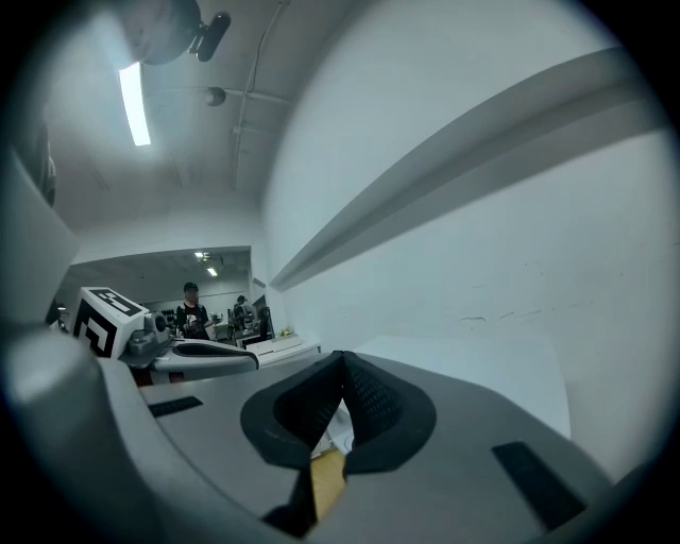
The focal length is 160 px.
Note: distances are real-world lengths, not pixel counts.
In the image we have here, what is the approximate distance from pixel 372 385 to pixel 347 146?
31.49 inches

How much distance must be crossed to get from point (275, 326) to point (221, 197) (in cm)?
235.7

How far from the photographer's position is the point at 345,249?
0.935 meters

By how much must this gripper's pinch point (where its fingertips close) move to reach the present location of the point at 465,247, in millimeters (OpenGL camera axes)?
(388, 129, -314)

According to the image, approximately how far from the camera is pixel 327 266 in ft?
3.697

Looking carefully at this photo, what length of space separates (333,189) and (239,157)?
83.94 inches

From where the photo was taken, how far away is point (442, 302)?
1.622ft

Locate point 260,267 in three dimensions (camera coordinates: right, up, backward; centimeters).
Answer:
(-128.6, 7.0, -237.2)

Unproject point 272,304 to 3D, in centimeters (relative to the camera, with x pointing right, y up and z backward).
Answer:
(-106.6, -50.1, -231.3)

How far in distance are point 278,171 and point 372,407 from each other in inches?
77.50

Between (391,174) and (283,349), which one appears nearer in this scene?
(391,174)

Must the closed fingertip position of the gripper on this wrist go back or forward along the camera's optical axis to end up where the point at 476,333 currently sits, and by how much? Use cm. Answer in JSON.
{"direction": "forward", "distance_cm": 28.9}

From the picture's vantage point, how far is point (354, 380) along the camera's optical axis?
0.091m

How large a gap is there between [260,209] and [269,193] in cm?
80.8

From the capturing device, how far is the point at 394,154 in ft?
1.377

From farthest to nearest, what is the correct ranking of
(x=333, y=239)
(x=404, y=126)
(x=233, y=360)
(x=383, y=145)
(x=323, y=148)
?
(x=333, y=239) → (x=323, y=148) → (x=383, y=145) → (x=404, y=126) → (x=233, y=360)

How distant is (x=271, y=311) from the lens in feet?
7.464

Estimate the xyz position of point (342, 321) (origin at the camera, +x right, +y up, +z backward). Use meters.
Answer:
(0.002, -0.324, -1.016)

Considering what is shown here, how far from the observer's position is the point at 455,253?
45.1 centimetres

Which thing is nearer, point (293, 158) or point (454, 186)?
point (454, 186)

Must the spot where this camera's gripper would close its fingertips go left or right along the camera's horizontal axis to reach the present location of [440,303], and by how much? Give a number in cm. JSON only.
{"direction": "right", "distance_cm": 34.7}

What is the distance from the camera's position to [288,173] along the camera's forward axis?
4.115ft

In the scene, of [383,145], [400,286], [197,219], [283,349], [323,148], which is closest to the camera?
[383,145]

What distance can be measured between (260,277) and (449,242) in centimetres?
248.3

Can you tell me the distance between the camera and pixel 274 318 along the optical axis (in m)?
2.262

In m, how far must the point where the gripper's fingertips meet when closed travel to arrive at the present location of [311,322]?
1.441

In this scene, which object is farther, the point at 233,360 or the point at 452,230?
the point at 452,230
